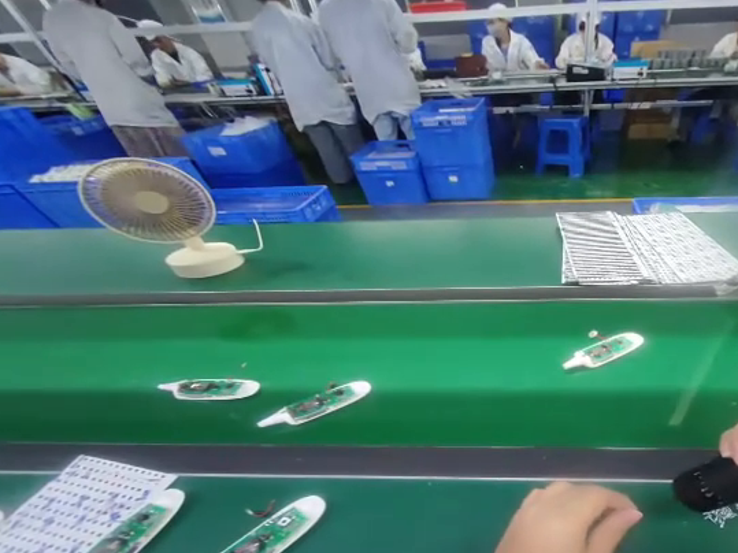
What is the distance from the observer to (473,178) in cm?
322.5

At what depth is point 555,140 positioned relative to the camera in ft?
11.29

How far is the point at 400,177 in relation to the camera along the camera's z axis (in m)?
3.42

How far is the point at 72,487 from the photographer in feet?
1.57

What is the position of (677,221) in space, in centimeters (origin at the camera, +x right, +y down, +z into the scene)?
(58.4, -16.2, 73.6)

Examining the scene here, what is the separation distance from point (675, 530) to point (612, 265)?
492mm

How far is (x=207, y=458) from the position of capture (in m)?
0.47

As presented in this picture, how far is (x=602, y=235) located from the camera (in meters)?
0.73

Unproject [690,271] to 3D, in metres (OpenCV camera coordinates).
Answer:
(0.480, -0.028, 0.556)

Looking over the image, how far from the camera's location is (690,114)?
384.3cm

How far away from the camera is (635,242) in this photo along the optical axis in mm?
676

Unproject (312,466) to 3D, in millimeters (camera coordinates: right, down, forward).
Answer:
(-57, 240, 410)

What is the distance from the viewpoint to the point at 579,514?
21.9 cm
